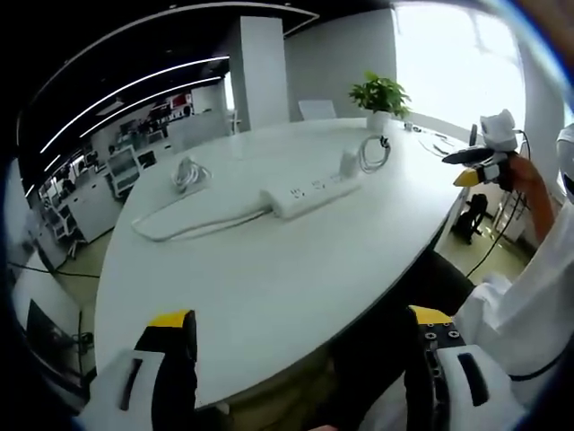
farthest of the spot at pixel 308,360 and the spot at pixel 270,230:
spot at pixel 270,230
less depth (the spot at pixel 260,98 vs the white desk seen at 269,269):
white desk seen at 269,269
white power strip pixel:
309,192
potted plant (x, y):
380,95
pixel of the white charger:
348,164
